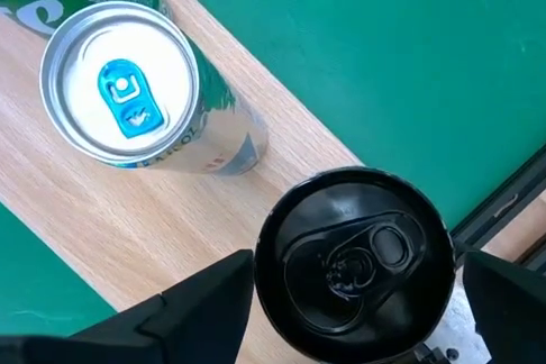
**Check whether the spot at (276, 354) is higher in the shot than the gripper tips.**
Nope.

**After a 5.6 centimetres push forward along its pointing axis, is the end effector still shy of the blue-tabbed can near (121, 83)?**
nope

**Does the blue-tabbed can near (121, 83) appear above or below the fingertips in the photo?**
The blue-tabbed can near (121, 83) appears above the fingertips in the photo.

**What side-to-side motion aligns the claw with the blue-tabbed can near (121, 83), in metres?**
Just about 0.079 metres left.

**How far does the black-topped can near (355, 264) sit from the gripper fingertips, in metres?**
0.007 metres in a straight line.

